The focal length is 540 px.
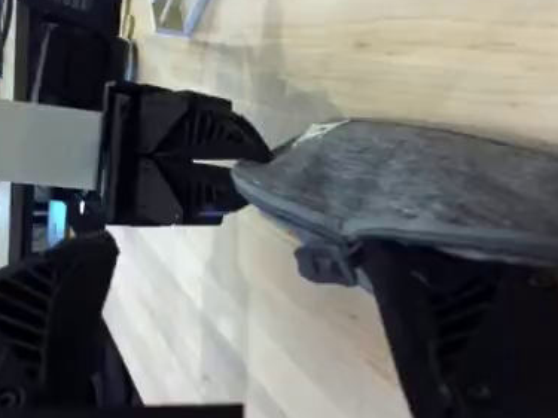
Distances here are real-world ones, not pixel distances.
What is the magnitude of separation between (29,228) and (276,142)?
214.1 centimetres

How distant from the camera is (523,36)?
0.26 meters

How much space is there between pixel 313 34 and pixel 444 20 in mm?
123

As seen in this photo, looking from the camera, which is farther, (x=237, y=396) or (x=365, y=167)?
(x=237, y=396)

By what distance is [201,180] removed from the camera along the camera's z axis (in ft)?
1.13

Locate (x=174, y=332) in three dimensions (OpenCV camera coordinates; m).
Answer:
(-0.126, 0.149, 0.649)

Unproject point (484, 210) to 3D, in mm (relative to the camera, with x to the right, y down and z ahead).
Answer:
(74, 0, 205)

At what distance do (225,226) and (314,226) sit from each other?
0.947ft

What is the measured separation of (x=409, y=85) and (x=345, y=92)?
0.195ft

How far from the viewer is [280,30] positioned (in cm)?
43.6

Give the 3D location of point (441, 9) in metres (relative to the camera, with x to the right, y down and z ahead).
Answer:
(0.085, -0.106, 0.295)

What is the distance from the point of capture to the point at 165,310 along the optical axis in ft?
2.22

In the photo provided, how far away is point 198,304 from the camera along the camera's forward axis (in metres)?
0.58

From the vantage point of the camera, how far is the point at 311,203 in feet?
0.82

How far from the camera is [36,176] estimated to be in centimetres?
36.1

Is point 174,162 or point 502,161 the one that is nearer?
point 502,161

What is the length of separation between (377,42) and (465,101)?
81mm

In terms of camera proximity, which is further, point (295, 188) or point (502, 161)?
point (295, 188)

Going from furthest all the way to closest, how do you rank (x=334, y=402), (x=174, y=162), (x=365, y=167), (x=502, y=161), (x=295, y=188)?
(x=334, y=402), (x=174, y=162), (x=295, y=188), (x=365, y=167), (x=502, y=161)

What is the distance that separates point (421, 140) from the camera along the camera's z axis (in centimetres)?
24.1

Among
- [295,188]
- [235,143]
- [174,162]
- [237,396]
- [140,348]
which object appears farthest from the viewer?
[140,348]

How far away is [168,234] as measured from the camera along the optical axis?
66.4 centimetres

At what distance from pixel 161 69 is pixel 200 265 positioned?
0.27 meters
